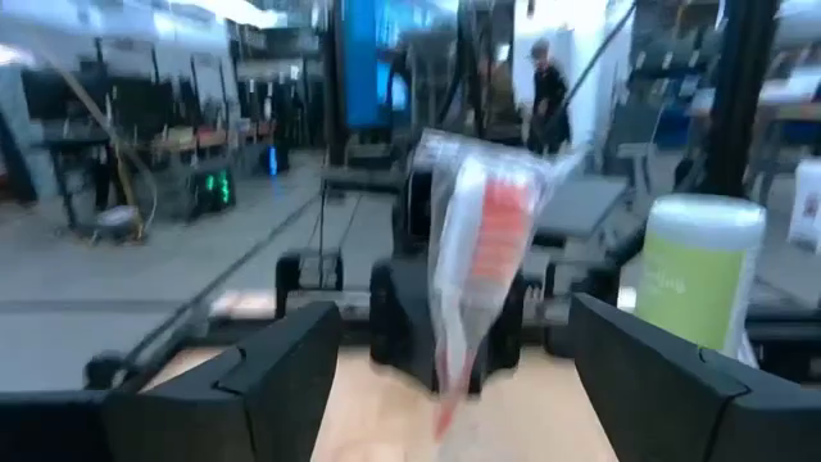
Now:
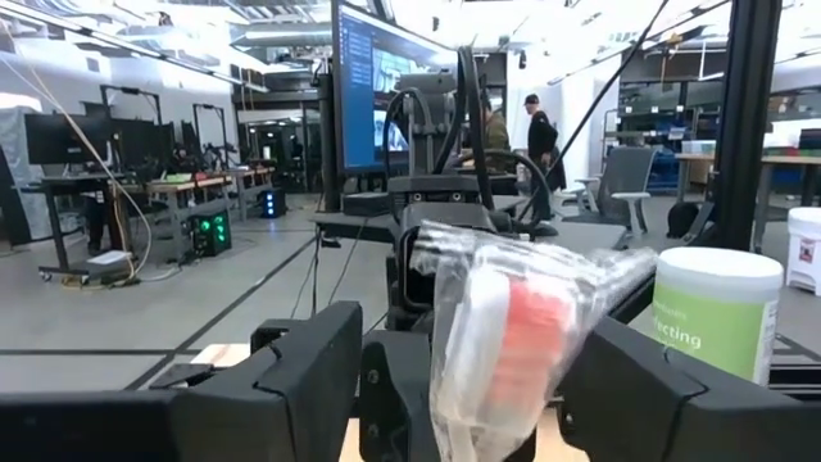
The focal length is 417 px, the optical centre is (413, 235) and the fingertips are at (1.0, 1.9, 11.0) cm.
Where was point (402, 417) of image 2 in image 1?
[406, 329]
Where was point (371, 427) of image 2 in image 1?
[379, 338]
